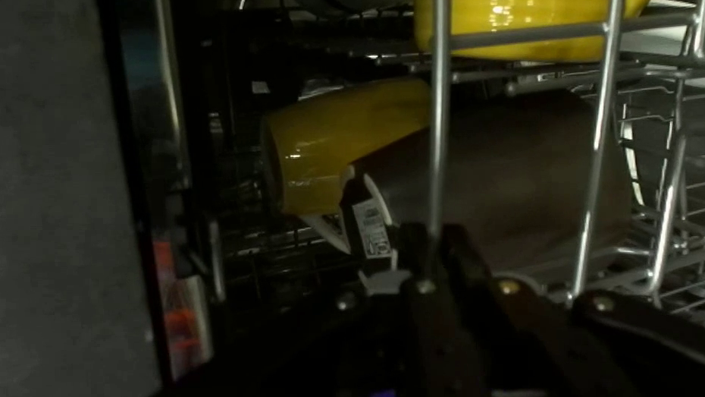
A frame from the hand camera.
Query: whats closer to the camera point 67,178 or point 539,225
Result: Point 67,178 is closest.
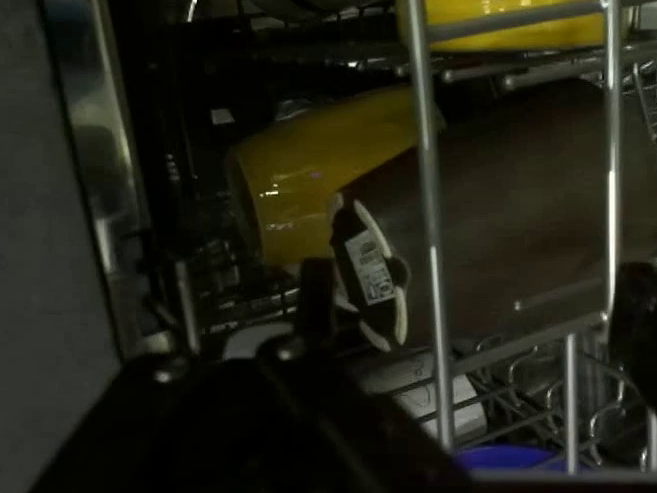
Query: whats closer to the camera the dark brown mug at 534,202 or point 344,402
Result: Point 344,402 is closest.
